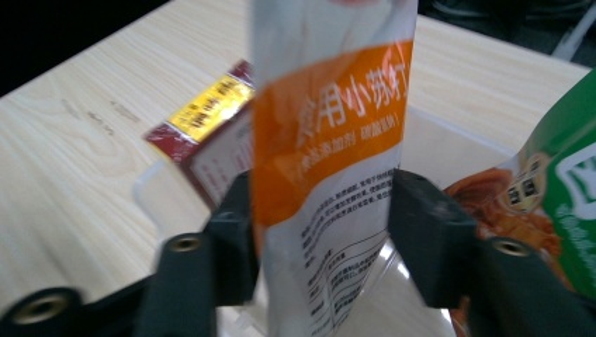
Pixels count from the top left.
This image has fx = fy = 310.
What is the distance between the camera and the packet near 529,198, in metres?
around 0.111m
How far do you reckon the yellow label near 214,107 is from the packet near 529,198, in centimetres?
around 12.8cm
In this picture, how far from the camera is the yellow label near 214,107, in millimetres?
around 132mm
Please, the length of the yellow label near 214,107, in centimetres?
around 3.5cm
